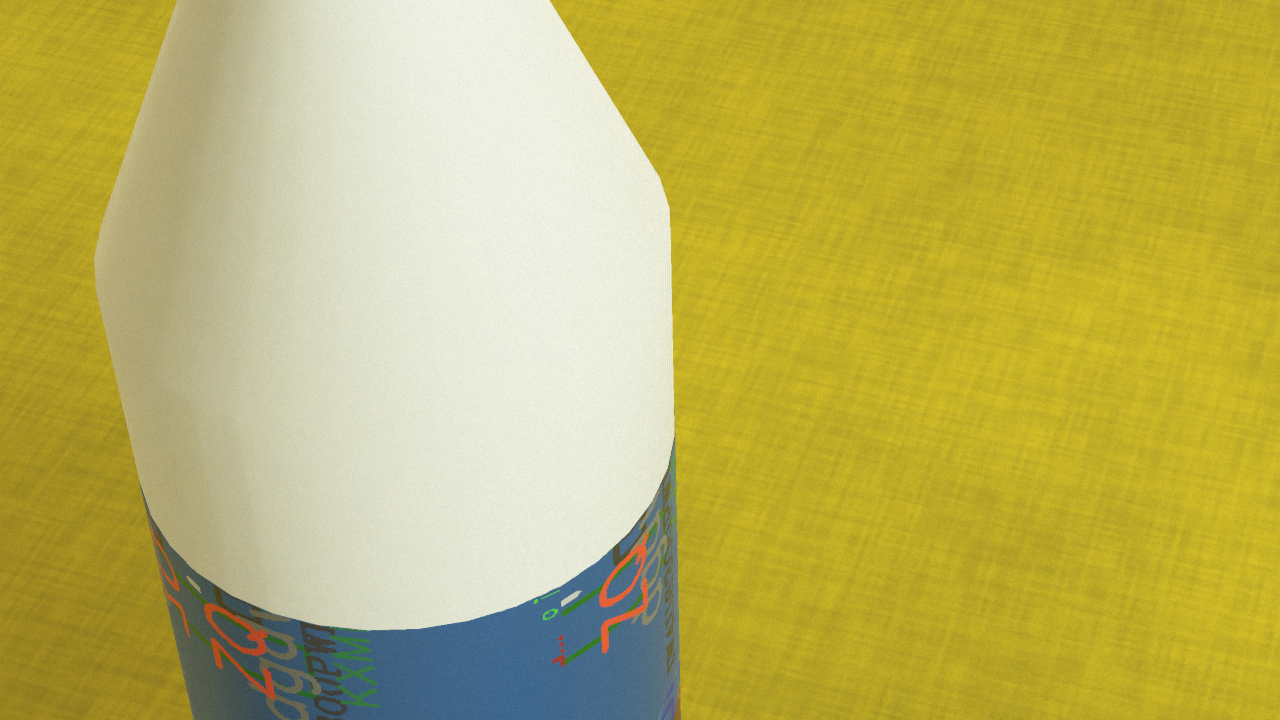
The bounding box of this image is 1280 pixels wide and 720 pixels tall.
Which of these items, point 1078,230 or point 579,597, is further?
point 1078,230

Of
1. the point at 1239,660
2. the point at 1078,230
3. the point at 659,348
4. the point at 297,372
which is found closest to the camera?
the point at 297,372

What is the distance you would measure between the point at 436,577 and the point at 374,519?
0.045ft

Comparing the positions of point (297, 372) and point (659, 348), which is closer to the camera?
point (297, 372)

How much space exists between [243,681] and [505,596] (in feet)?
0.142

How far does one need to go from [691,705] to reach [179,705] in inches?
4.11

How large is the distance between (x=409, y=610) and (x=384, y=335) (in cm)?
4.4

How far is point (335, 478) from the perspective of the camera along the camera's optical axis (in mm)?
312

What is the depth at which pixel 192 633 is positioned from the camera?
0.354 metres

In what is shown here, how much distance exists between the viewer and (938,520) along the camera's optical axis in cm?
54.8

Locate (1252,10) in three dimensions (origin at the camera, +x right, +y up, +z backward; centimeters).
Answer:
(16.5, 9.4, -68.1)

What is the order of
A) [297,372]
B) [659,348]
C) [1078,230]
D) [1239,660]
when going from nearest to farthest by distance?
[297,372] < [659,348] < [1239,660] < [1078,230]

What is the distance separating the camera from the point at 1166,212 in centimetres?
62.1

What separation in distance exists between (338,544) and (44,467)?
26.3 cm

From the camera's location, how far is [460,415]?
1.009ft

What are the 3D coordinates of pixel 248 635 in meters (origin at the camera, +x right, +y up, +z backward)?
(-0.053, -0.037, -0.341)

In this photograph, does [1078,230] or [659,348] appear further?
[1078,230]

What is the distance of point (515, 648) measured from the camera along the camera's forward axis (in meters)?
0.339

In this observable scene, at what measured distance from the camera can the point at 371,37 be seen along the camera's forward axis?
0.290 m

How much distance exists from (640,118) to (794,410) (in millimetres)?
114

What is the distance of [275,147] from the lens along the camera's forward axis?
29.6 cm

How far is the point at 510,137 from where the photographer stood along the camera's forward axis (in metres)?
0.302

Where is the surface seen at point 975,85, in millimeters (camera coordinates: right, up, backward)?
(87, 72, -660)
